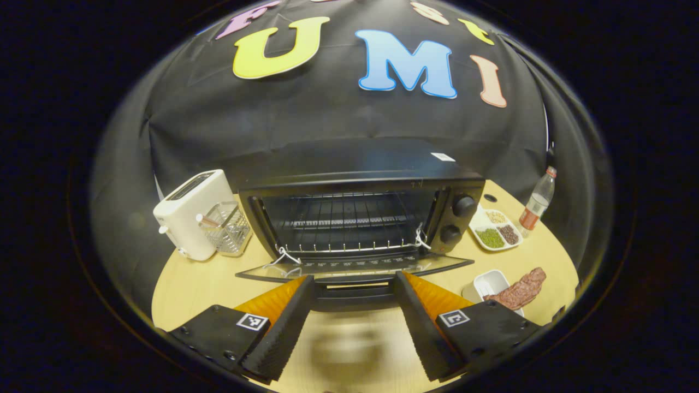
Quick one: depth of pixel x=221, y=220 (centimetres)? 36 cm
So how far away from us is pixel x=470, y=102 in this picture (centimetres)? 42 cm
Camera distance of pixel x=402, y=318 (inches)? 8 in
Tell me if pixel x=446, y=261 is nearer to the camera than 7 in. no
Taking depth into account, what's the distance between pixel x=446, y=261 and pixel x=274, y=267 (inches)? 14 in
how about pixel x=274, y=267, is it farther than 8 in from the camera yes
